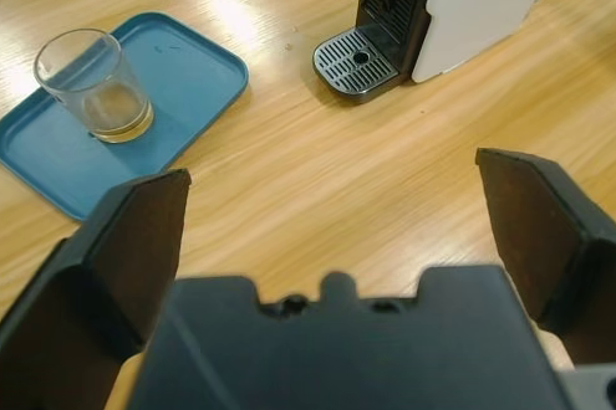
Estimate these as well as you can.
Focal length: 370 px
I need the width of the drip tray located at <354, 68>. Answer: 8.9 centimeters.
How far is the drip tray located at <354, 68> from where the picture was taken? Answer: 41.2 centimeters.
